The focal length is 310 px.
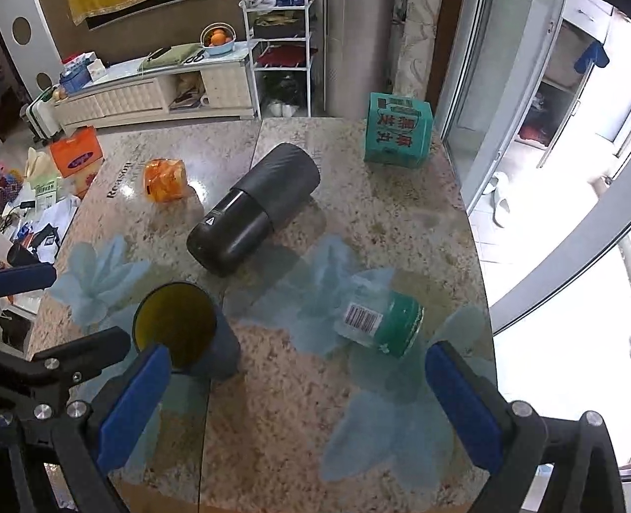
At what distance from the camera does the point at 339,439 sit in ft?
0.879

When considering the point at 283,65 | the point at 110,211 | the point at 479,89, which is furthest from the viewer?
the point at 283,65

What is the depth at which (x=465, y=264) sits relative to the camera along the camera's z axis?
0.368m

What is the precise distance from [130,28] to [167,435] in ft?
7.725

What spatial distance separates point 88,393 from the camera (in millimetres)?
274

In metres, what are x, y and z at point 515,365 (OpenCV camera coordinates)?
(0.737, 0.396, 0.889)

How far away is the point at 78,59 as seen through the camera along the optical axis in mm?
1330

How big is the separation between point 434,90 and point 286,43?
933 mm

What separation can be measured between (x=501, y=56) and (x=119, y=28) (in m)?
2.351

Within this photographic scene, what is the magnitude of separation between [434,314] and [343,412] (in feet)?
0.504

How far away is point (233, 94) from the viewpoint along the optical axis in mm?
1545

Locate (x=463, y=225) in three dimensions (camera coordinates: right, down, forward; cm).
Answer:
(21.2, -4.4, 40.0)

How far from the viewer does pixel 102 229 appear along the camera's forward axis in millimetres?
401

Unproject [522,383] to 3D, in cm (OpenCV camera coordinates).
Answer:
(79.3, 48.0, 88.7)

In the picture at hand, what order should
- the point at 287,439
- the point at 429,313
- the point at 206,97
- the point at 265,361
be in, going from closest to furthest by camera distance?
the point at 287,439 → the point at 265,361 → the point at 429,313 → the point at 206,97

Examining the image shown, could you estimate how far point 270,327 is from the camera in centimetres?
32.9

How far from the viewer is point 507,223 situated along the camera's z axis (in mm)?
1336

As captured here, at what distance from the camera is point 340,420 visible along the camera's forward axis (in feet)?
0.914

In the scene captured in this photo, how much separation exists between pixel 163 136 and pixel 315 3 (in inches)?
49.40

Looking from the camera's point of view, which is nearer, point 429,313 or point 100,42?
point 429,313

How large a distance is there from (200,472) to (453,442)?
10.66 inches

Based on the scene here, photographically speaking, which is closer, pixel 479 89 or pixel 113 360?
pixel 113 360

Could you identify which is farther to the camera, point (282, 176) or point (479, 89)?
point (479, 89)
